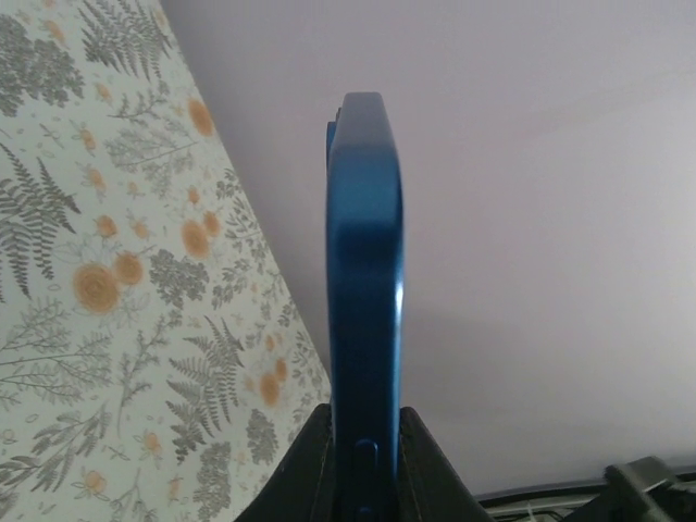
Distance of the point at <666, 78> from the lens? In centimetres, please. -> 54.5 cm or so.
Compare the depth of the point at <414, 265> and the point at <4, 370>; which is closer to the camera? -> The point at <4, 370> is closer.
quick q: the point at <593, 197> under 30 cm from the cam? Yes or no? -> No.
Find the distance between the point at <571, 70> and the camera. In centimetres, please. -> It's 56.1 cm away.
